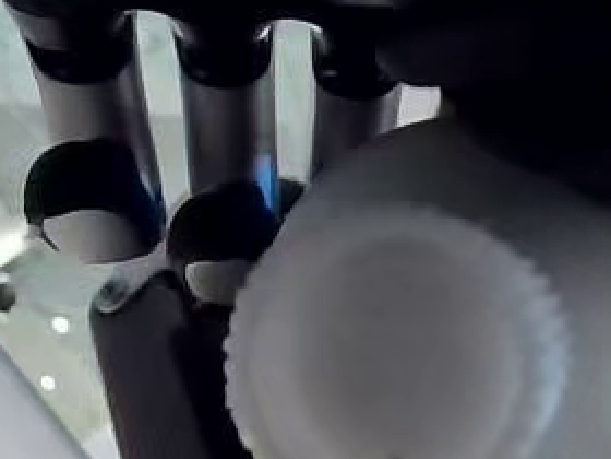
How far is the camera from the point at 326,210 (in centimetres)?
7.8

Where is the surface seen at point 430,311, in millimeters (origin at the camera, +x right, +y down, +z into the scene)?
(14, 9, 72)

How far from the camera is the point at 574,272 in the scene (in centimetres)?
6.9

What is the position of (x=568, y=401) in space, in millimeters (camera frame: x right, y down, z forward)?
(28, 18, 68)

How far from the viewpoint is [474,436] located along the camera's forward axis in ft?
0.23

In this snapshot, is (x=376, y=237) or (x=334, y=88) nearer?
(x=376, y=237)

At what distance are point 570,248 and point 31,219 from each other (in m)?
0.10

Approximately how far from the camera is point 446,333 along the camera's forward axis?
0.07 meters

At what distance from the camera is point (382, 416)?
7.4 cm

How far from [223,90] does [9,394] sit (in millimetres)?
629

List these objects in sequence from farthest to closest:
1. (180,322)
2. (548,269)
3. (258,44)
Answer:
(180,322), (258,44), (548,269)

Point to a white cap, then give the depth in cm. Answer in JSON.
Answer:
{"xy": [454, 368], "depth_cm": 7.0}

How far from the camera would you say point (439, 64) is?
0.221ft

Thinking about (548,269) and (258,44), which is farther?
(258,44)

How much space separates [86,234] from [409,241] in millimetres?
78

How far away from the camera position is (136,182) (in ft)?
0.42

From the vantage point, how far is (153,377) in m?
0.17
